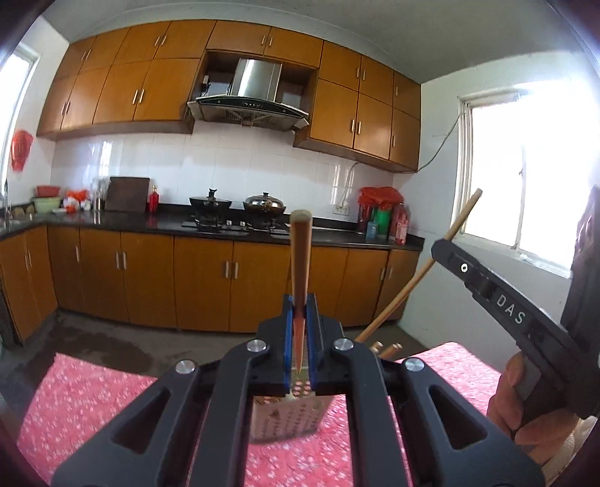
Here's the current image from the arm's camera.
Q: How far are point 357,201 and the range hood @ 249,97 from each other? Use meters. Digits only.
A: 1.38
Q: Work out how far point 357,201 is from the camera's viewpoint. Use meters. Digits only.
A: 2.18
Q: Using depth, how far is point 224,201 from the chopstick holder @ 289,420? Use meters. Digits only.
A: 1.46
